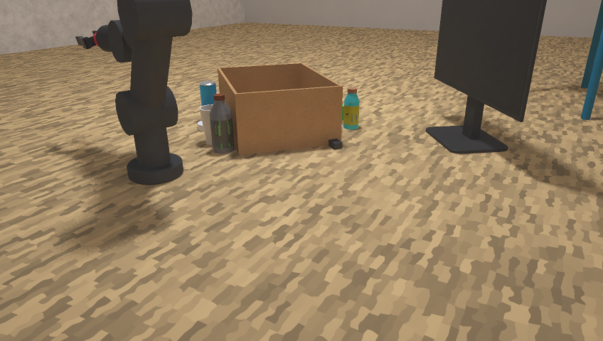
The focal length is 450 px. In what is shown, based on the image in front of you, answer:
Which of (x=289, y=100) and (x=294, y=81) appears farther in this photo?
(x=294, y=81)

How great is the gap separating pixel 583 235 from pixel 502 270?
221 mm

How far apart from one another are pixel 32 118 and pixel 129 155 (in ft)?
2.00

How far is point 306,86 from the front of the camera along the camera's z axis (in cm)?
154.0

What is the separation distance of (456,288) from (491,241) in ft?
0.56

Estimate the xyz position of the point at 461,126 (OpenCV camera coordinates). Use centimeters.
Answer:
(50.7, -13.8, 140.9)

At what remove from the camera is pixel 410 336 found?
1.960 ft

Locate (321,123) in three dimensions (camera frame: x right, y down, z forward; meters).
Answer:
(0.055, -0.133, 1.257)

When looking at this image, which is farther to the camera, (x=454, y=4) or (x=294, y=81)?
(x=294, y=81)

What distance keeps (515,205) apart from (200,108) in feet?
2.81

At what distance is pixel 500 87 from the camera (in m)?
1.11

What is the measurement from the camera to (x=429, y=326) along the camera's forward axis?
2.015 feet

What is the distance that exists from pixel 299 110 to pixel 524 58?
560mm

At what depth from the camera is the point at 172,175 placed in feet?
3.49

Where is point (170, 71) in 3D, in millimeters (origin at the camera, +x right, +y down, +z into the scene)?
(-698, -528, 2372)

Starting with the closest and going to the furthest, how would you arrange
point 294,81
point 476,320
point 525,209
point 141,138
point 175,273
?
point 476,320, point 175,273, point 525,209, point 141,138, point 294,81

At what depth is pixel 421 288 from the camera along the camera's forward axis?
0.69 metres

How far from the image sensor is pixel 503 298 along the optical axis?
0.67 meters

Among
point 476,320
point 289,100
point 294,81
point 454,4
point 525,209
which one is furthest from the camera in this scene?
point 294,81

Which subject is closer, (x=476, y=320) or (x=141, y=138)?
(x=476, y=320)

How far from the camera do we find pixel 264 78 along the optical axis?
1.56 metres

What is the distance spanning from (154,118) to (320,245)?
490 millimetres

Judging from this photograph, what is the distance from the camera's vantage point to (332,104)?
4.083 ft
